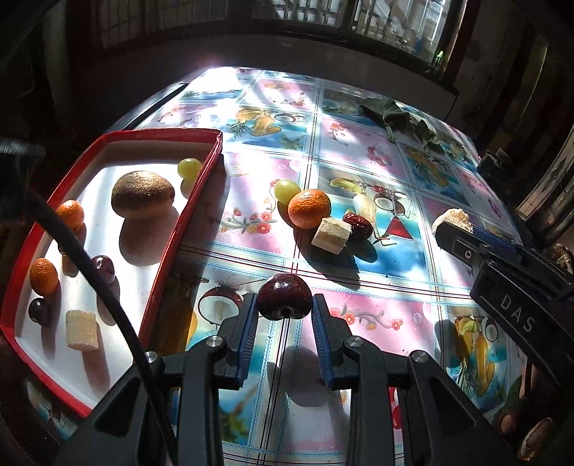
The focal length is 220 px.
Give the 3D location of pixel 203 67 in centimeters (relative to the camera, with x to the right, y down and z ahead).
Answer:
(-25.1, -53.9, 48.9)

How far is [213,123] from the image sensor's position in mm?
289

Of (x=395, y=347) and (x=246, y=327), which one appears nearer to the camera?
(x=246, y=327)

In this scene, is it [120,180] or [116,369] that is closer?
[116,369]

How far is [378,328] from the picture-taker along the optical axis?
0.504 feet

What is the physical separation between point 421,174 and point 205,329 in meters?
0.345

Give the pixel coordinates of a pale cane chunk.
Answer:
(81,330)

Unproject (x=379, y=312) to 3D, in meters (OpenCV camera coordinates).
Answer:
(0.077, 0.057, 0.161)

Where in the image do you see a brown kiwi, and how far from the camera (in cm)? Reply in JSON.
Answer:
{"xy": [142, 194], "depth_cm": 15.4}

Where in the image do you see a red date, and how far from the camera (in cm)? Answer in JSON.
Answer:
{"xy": [358, 225], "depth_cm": 18.4}

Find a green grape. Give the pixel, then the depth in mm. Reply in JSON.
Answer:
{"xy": [189, 167], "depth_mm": 198}

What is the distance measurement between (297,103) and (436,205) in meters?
0.300

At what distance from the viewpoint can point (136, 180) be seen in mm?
153

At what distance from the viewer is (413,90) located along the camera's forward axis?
909 mm

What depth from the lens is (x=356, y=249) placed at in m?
0.192

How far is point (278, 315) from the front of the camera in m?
0.115

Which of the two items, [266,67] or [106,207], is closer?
[106,207]

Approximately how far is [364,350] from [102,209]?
264mm

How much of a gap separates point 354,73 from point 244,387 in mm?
1374

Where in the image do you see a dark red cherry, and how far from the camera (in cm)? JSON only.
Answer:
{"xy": [284, 295], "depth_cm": 11.2}

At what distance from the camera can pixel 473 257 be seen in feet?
0.309

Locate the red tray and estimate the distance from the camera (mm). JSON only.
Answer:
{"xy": [194, 201], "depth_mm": 171}

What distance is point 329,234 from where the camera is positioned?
167 mm
